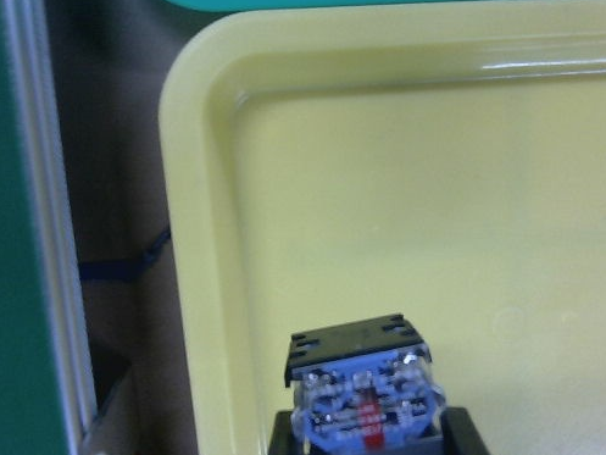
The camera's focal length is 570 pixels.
Q1. How far does the camera sit from the spot at column 296, row 420? Give it in millimetres. Leave out the unit.
A1. 142

Q2. Is it more than 400 millimetres from the camera to the spot at column 23, row 440?
A2. no

Q3. Is the distance from the camera to the spot at column 579, row 255 smaller than the distance from the camera to the spot at column 333, row 39?
A3. no

Q4. Find which of the spot at column 534, row 62 and the spot at column 360, row 347 lies farther from the camera.
A4. spot at column 534, row 62

